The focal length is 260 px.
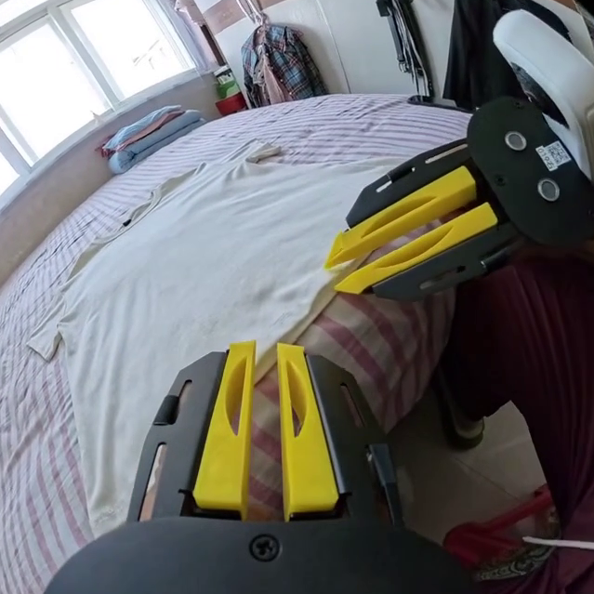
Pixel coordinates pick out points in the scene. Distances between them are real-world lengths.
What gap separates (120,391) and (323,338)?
0.243 metres

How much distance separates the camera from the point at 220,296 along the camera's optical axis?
0.304 m

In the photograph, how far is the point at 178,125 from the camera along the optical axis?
1.529 metres

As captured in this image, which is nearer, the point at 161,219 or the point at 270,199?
the point at 270,199

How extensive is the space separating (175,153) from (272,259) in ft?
3.918

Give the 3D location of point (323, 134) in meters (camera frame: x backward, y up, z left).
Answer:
(-0.645, 0.434, -0.083)

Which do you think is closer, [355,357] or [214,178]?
[355,357]

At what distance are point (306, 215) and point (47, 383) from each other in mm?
529

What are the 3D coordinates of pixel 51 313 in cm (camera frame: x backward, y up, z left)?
(-48.6, -1.2, 62.3)

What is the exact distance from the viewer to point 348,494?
0.057 meters

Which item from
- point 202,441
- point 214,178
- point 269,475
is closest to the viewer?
point 202,441

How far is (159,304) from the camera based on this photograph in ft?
1.096

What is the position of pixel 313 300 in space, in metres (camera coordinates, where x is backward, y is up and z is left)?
(-0.255, -0.003, -0.016)

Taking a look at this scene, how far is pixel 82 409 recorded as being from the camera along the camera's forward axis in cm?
24.3

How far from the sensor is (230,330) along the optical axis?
0.260 meters

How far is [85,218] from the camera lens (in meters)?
1.012

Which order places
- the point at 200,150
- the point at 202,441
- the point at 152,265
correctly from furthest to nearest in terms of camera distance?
1. the point at 200,150
2. the point at 152,265
3. the point at 202,441

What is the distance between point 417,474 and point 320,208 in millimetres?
765

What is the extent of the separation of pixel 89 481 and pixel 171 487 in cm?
26.1

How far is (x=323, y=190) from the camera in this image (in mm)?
412

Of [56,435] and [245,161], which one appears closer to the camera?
[56,435]

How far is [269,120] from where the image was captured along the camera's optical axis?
3.196 ft

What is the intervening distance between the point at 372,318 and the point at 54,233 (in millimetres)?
1956
